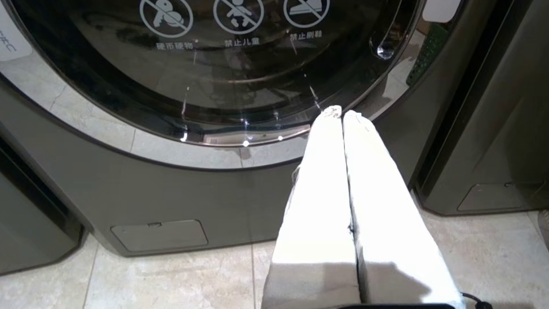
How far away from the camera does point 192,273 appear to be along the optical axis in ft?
2.643

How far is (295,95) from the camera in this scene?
0.511 meters

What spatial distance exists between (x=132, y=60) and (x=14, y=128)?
0.626 feet

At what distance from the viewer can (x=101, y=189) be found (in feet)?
2.003

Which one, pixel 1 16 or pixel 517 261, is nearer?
pixel 1 16

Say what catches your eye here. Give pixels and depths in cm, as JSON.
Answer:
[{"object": "tiled floor", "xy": [172, 295], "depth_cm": 77.9}]

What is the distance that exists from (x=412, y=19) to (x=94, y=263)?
786 millimetres

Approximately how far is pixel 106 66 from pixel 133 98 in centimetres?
5.1

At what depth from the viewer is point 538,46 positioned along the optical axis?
1.555 ft

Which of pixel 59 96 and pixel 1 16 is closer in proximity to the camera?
pixel 1 16

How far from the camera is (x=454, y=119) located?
0.653 m

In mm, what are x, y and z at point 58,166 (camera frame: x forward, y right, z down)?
(561, -309, 17)

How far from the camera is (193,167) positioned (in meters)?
0.574

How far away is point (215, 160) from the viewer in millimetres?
559

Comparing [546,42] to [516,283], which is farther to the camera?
[516,283]

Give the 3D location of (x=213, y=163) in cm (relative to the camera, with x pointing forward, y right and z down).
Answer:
(56.6, -9.0, 1.3)

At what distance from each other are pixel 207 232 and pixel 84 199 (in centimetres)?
22.9

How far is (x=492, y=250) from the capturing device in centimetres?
80.0
